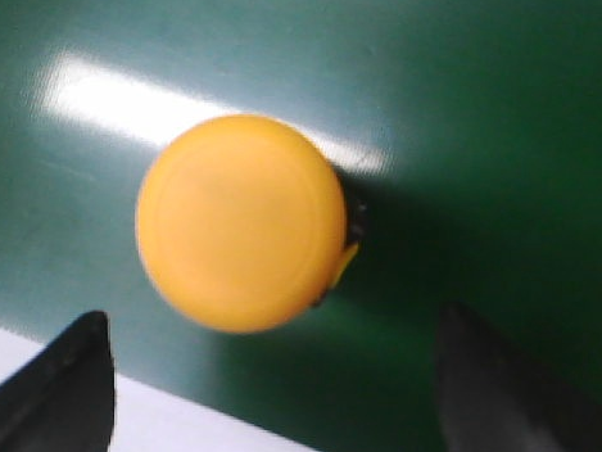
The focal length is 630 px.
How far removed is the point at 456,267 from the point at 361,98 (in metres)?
0.056

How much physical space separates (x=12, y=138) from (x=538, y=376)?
0.167m

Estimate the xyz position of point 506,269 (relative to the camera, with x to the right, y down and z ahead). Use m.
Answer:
(0.057, 0.012, 0.182)

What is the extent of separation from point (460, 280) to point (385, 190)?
0.033 meters

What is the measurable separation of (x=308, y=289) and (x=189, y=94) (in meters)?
0.103

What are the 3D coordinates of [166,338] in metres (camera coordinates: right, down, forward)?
(-0.041, 0.034, 0.191)

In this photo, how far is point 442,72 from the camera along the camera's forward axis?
181 millimetres

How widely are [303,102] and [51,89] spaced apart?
0.078 metres

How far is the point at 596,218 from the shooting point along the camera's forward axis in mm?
180

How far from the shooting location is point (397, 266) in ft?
0.605

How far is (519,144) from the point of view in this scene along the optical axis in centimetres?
18.1

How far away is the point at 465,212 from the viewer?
0.599 feet

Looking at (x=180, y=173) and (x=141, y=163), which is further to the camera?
(x=141, y=163)

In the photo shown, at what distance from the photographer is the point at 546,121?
18.0cm

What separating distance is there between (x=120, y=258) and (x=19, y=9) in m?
0.084

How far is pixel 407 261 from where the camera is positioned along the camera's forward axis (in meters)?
0.184

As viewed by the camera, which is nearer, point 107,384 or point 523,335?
point 107,384

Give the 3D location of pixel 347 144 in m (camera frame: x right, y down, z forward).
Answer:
(0.014, -0.024, 0.185)

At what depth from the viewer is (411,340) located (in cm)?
18.5

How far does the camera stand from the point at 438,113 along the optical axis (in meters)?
0.182

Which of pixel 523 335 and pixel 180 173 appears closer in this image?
pixel 180 173
